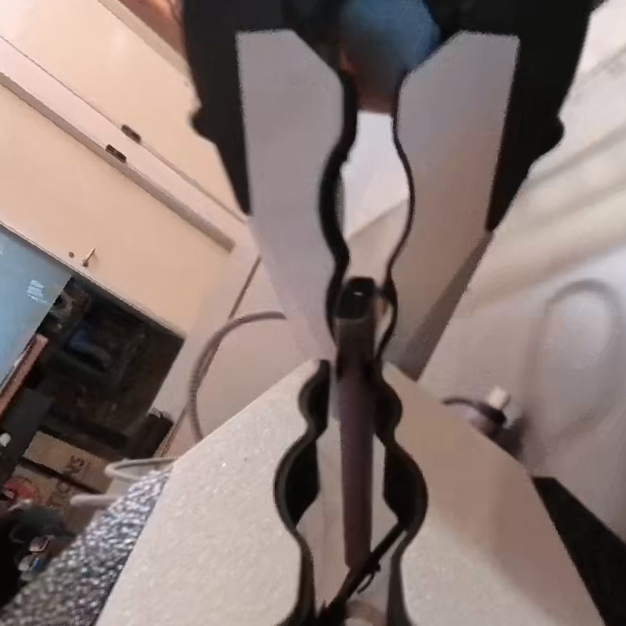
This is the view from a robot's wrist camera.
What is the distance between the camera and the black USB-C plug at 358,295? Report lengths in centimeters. 13.7 cm
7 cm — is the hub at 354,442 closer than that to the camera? No
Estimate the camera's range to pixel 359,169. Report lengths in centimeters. 53.0 cm
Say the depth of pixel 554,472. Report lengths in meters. 0.176 m
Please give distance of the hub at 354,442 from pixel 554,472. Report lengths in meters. 0.078 m
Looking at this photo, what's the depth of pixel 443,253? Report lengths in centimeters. 14.7 cm
